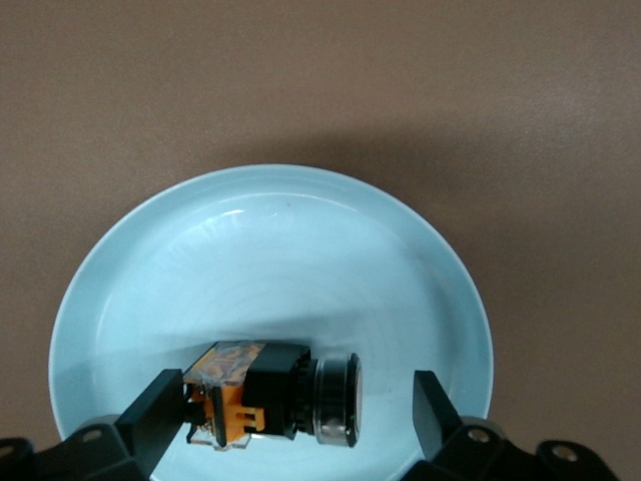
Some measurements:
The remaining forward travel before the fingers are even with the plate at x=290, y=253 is 7 mm.
